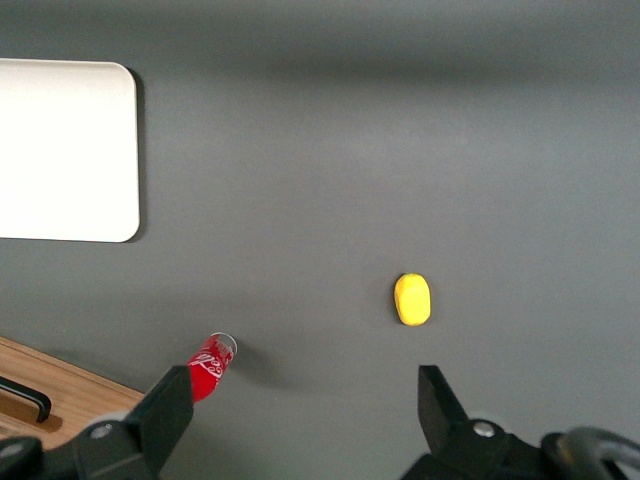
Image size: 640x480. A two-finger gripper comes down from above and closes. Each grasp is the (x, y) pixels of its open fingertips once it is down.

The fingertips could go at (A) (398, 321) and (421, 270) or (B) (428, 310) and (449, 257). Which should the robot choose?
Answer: A

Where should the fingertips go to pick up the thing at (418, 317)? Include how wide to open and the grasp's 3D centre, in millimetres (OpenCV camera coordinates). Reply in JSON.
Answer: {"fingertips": [[388, 296], [432, 295]], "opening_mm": 69, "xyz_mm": [132, 87, 596]}

